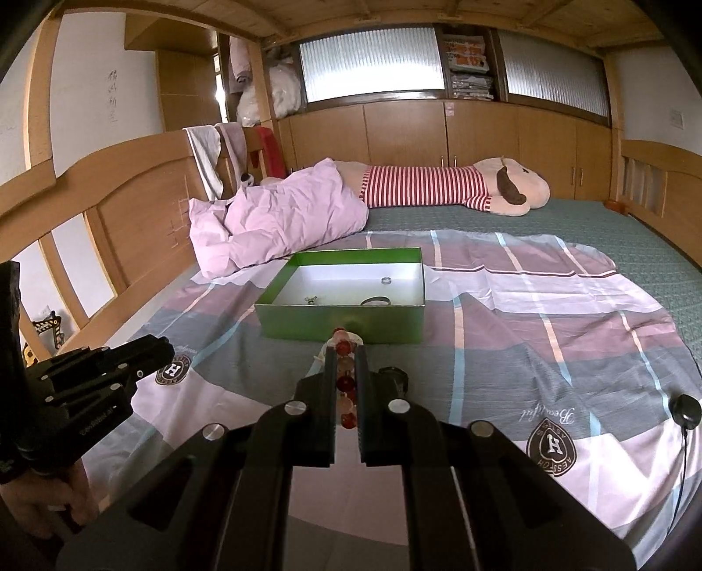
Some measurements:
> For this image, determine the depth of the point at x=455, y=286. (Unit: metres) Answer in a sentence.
Its depth is about 0.512 metres.
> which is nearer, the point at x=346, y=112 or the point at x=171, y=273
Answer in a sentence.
The nearer one is the point at x=171, y=273.
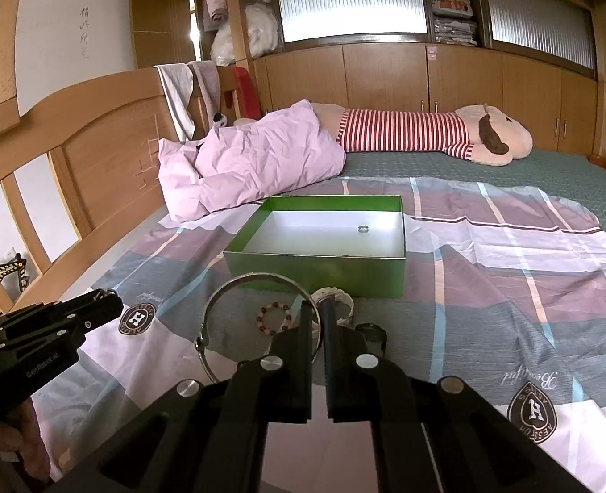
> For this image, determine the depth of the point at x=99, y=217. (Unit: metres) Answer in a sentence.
Its depth is about 0.551 metres.
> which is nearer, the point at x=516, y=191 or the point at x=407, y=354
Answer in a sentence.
The nearer one is the point at x=407, y=354.
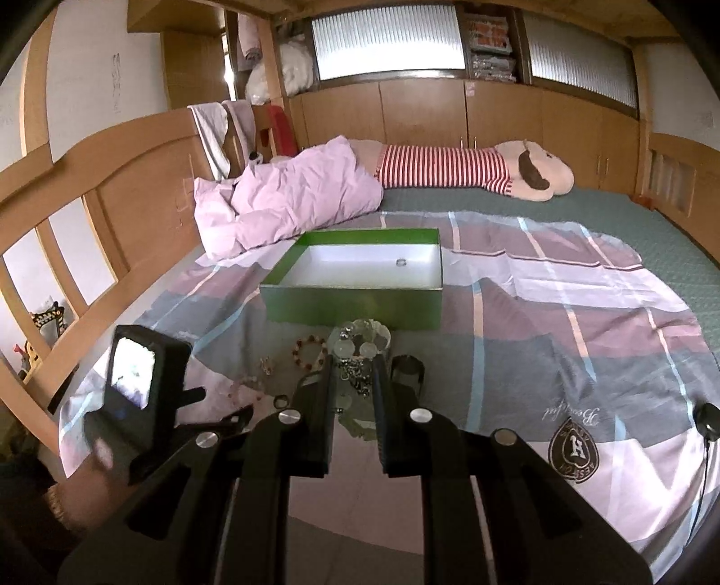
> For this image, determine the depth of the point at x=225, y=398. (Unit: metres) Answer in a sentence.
Its depth is about 0.324 metres.
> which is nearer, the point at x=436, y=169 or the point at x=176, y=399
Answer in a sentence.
The nearer one is the point at x=176, y=399.
